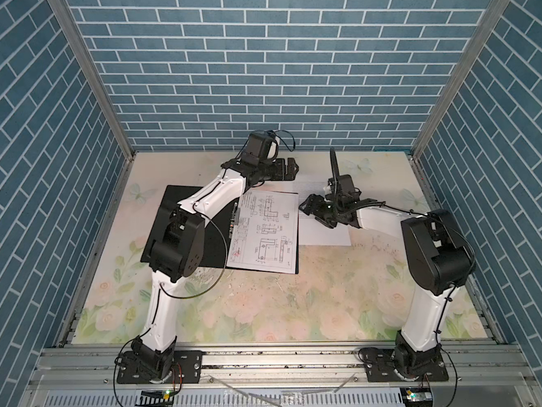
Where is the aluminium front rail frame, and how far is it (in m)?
(496, 384), 0.767 m
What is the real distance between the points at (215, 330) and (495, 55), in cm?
110.5
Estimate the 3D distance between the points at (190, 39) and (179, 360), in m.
0.897
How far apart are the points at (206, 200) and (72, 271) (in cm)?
59.4
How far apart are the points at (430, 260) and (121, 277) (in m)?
0.828
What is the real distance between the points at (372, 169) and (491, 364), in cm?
67.3
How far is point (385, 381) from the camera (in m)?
0.736
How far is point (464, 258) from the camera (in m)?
0.530
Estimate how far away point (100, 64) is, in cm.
98.8
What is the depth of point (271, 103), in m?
1.109
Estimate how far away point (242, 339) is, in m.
0.795
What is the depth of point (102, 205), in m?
1.079
